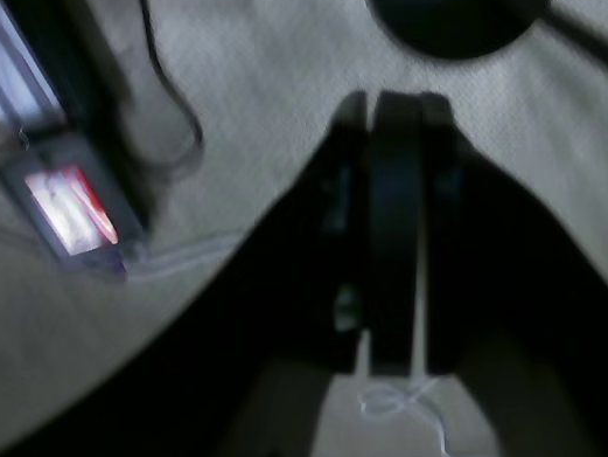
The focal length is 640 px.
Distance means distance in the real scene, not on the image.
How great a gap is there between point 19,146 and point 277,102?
0.903 feet

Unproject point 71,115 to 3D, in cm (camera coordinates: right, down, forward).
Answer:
(-23.8, -12.0, 71.2)

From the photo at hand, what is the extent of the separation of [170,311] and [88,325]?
108 millimetres

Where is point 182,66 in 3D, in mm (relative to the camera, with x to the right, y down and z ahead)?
(-133, -184, 747)

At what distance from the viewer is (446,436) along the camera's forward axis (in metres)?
1.087

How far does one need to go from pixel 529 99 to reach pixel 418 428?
57.4cm

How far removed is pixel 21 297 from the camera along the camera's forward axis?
2.916 feet

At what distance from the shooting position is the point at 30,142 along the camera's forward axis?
714mm

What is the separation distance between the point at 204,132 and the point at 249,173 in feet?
0.245

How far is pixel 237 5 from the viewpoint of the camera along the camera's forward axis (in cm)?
71.7

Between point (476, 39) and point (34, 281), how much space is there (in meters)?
0.631

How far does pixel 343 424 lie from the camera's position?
3.421 ft

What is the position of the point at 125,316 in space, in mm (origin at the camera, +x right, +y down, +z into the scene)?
(-235, 117, 922)

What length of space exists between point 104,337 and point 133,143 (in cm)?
29.7

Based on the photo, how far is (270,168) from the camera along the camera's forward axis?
0.822m

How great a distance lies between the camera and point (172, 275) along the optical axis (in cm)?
89.6

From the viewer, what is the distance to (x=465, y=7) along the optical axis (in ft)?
2.357

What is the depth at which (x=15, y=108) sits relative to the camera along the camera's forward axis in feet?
2.317
